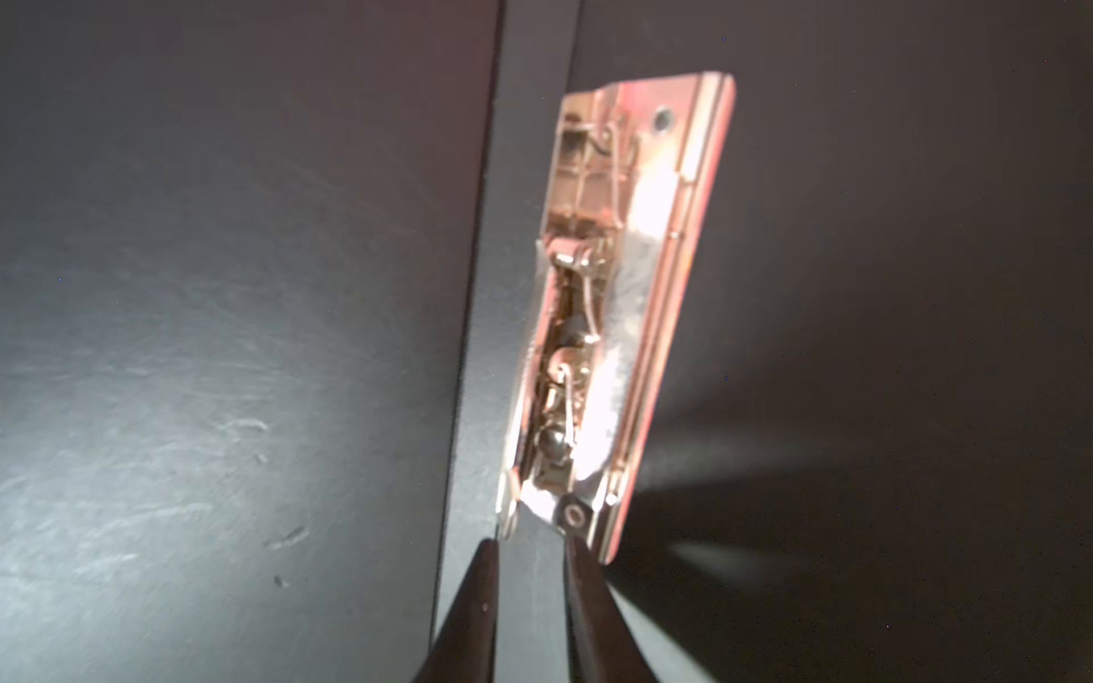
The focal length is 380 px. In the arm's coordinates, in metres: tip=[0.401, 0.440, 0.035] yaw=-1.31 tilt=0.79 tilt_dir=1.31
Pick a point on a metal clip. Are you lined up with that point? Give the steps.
Metal clip: at (639, 140)
Going straight down, the gripper lands at: (553, 535)
Gap right in the picture ≈ 0.023 m
Gap up in the picture ≈ 0.090 m
Picture right, in the arm's axes = (cos(yaw), sin(yaw)) = (cos(-1.31), sin(-1.31)) = (0.258, -0.966)
Picture up, in the arm's axes = (-sin(yaw), cos(yaw)) = (0.966, 0.258)
Move = gap right * picture right + gap up * picture up = 0.023 * (0.258, -0.966) + 0.090 * (0.966, 0.258) = (0.093, 0.001) m
New position = tip + move = (0.401, 0.440) + (0.093, 0.001) = (0.494, 0.441) m
Length of the move = sqrt(0.093^2 + 0.001^2) = 0.093 m
Lined up (within 0.02 m)? 0.093 >= 0.02, so no
